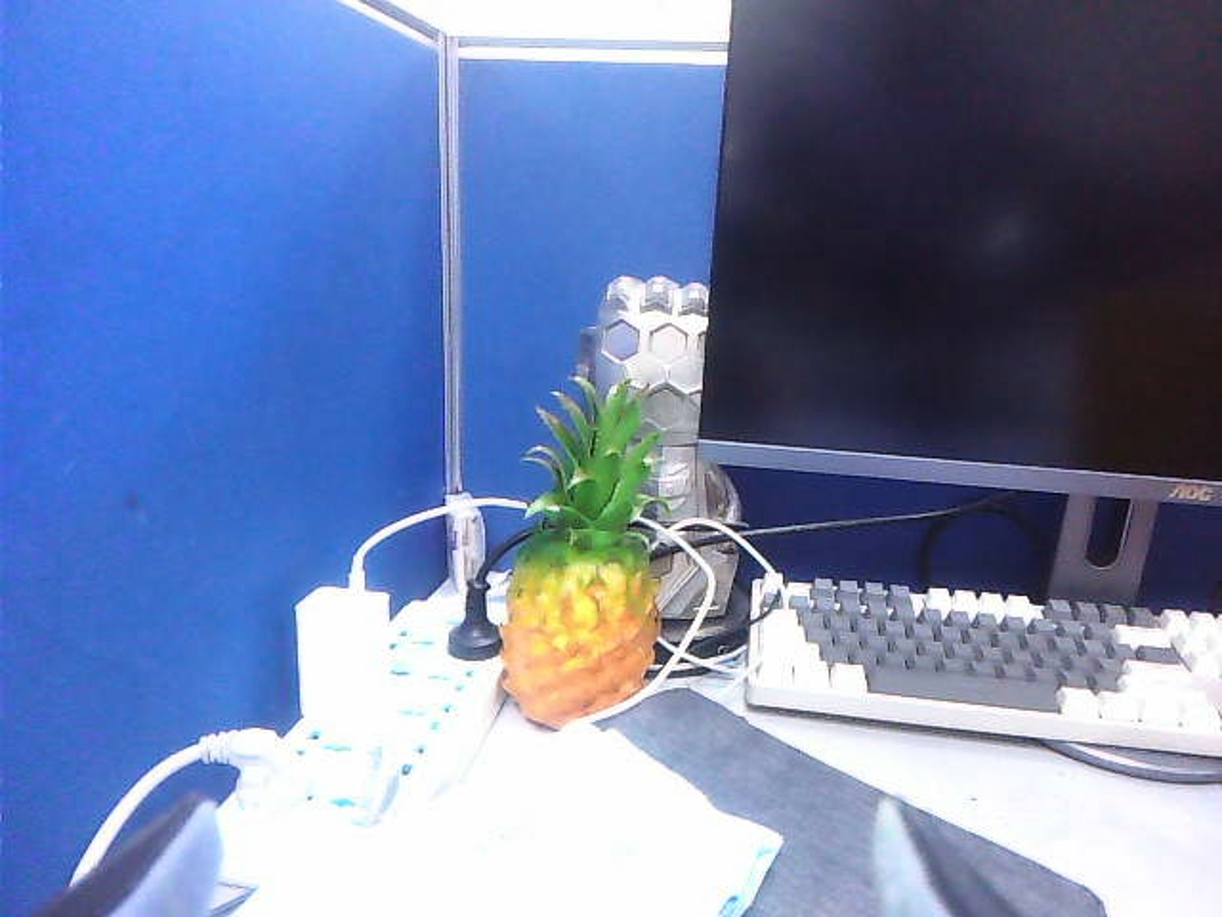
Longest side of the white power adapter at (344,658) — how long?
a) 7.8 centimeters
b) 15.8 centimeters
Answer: a
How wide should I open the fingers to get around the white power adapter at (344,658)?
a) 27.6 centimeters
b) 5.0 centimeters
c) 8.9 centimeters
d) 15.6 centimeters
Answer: b
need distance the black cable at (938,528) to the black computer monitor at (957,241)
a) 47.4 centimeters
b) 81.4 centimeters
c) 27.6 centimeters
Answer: c
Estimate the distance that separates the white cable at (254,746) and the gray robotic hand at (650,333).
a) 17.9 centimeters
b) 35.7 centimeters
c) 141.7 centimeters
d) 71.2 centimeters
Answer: b
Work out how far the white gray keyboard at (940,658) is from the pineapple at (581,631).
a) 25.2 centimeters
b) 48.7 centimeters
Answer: a
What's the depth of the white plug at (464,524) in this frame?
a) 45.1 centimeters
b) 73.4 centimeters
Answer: b
